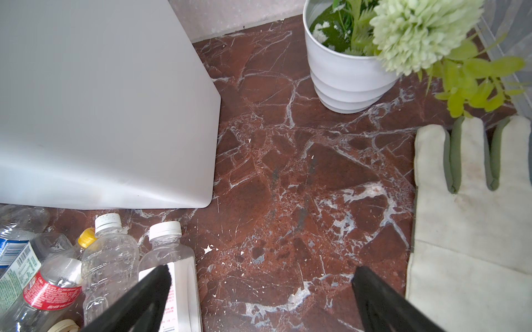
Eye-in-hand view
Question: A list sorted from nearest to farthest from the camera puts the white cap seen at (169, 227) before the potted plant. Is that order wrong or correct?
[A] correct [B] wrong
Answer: B

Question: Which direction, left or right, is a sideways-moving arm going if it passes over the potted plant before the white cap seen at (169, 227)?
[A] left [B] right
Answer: A

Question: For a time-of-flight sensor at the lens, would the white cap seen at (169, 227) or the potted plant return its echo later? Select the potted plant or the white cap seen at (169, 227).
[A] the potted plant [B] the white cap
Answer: B

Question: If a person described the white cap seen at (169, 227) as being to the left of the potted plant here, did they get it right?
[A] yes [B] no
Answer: A

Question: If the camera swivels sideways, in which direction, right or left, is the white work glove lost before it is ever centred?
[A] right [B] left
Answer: B

